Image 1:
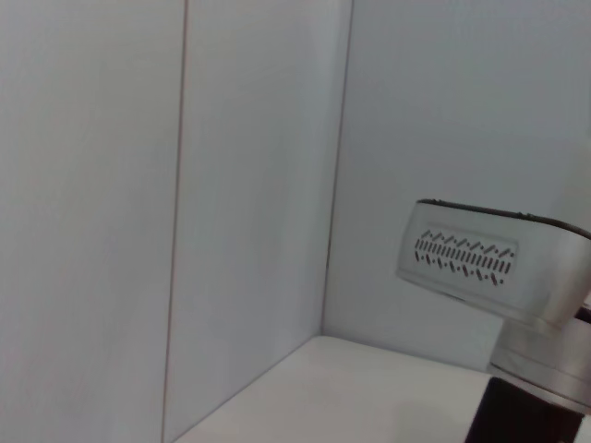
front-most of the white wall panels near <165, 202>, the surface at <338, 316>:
The white wall panels near <165, 202>
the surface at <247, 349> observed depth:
61.6 cm
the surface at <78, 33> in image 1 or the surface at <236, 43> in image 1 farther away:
The surface at <236, 43> in image 1
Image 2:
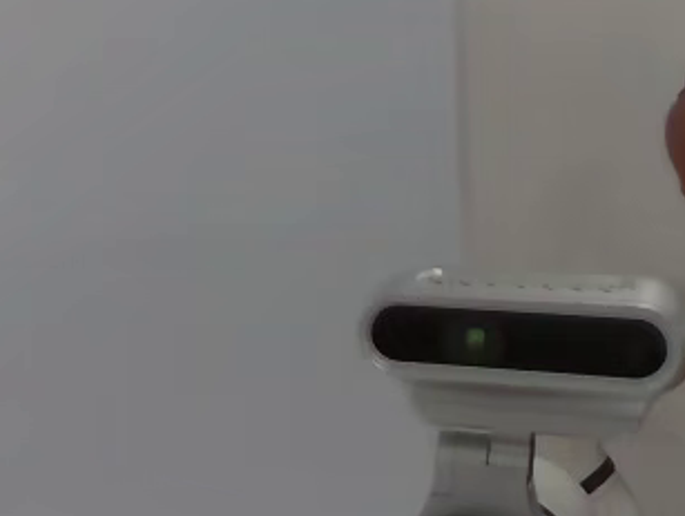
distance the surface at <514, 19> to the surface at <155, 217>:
101.0 cm
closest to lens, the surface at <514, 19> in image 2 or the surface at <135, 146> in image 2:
The surface at <135, 146> in image 2
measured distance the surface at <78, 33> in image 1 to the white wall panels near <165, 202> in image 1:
14.5 cm
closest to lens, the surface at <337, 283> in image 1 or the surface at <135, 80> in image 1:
The surface at <135, 80> in image 1
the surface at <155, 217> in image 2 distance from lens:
81.3 cm
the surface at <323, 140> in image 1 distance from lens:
73.1 cm
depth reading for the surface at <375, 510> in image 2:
79.6 cm
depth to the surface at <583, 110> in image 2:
172.0 cm
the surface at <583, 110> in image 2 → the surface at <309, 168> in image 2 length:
97.8 cm
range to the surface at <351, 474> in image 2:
79.8 cm
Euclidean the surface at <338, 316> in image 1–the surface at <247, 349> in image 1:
22.1 cm
